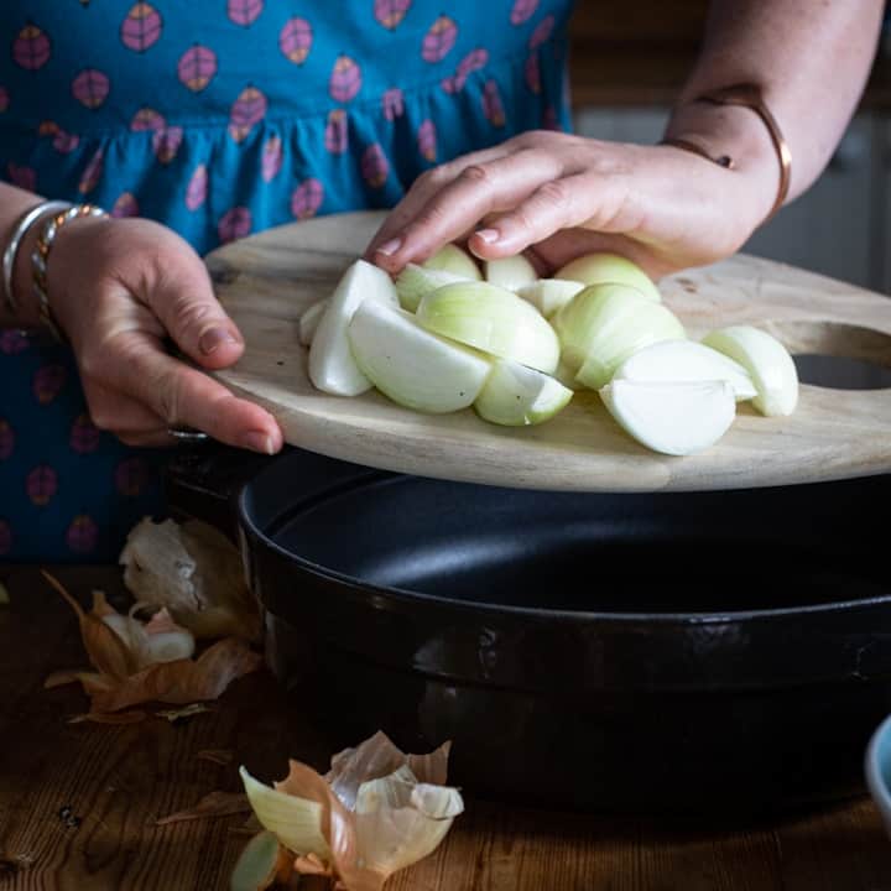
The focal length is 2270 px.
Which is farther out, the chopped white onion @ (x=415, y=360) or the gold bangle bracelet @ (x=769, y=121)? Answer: the gold bangle bracelet
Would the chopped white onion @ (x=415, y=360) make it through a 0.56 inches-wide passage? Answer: no
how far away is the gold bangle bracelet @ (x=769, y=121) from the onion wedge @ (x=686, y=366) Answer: roughly 9.6 inches
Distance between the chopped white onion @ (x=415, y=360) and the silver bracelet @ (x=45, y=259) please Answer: roughly 8.5 inches
